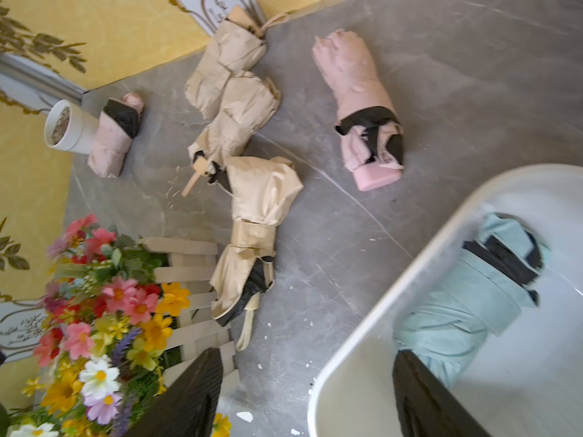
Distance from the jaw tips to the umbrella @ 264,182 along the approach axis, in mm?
248 millimeters

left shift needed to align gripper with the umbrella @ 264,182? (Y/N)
Y

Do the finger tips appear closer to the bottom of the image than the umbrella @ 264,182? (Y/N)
Y

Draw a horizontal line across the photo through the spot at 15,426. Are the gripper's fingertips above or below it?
above

